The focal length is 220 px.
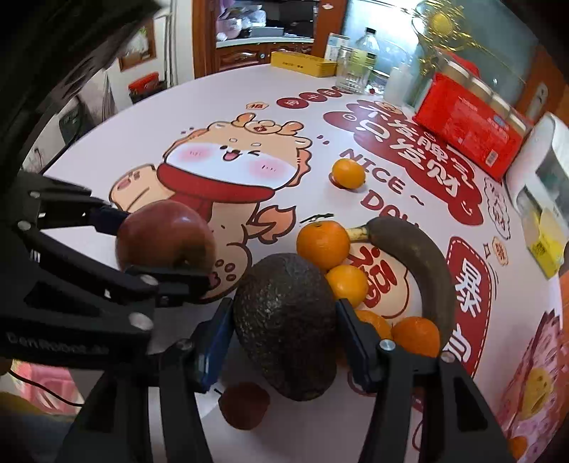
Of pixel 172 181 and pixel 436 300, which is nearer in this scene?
pixel 436 300

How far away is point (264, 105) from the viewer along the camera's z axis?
318 mm

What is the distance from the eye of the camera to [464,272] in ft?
0.60

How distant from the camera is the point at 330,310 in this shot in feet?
0.33

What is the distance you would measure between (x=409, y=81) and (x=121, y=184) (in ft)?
2.13

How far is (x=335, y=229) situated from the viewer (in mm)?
150

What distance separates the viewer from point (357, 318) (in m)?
0.09

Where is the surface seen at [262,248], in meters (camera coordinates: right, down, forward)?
(-0.018, 0.003, 0.175)

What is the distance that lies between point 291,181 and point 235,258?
102 mm

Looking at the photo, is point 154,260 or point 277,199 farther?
point 277,199

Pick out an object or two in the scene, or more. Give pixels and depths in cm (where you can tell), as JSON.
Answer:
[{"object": "apple", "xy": [164, 238], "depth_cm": 10.7}, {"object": "red box", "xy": [466, 131]}, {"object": "small red fruit", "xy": [244, 406], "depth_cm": 9.3}, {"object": "dark avocado", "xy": [284, 320], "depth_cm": 9.1}, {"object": "browned banana", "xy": [420, 263], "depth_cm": 15.9}, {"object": "glass jar", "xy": [350, 71]}]

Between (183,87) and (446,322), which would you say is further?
(183,87)

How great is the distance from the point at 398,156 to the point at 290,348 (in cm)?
31.1

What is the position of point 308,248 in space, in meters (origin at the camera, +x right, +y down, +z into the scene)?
(0.016, 0.002, 0.149)

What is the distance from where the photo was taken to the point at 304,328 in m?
0.09

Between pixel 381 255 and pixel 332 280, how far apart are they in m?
0.07

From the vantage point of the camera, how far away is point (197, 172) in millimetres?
213

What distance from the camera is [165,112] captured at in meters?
0.29
